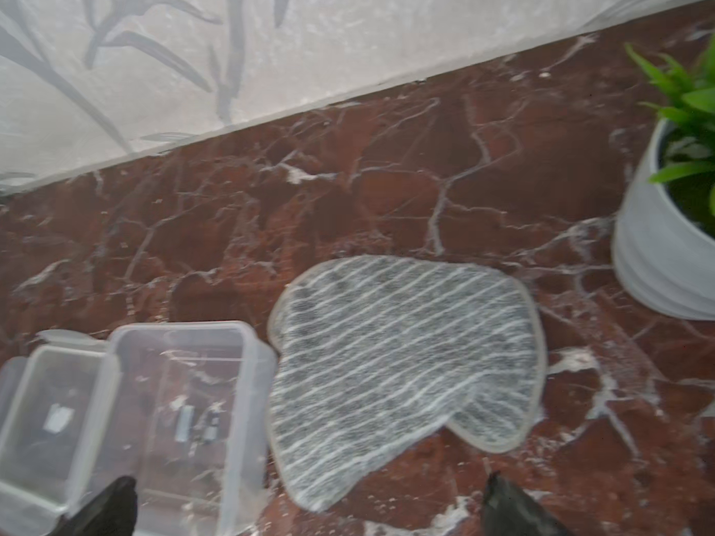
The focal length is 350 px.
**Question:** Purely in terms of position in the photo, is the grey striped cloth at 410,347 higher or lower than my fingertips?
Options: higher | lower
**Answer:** higher

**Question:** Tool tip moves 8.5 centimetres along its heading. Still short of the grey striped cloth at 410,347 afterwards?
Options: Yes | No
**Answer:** Yes

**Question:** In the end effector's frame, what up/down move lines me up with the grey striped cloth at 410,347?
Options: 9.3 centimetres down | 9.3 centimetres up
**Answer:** 9.3 centimetres down

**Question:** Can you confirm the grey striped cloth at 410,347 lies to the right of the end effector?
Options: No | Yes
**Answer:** Yes

